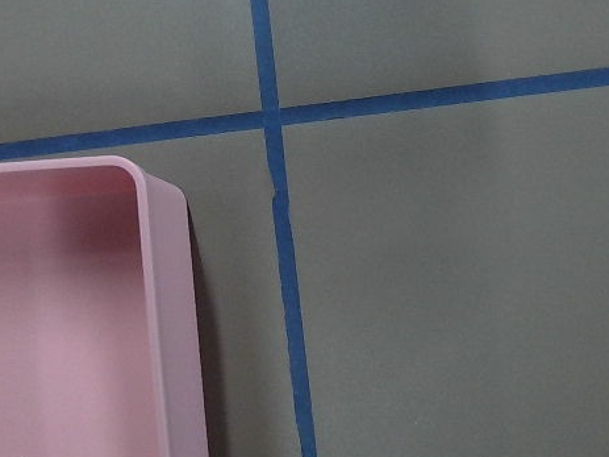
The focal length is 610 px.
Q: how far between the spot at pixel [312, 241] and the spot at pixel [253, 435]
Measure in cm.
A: About 12 centimetres.
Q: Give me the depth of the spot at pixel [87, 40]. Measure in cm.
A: About 35 centimetres.
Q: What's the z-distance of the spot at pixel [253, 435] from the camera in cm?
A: About 36 centimetres.
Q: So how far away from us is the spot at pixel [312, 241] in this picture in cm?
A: About 35 centimetres.
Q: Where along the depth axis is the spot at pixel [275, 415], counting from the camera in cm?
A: About 36 centimetres.
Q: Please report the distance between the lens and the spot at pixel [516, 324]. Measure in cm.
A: About 35 centimetres.
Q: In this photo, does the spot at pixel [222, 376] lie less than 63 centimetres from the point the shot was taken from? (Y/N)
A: Y.
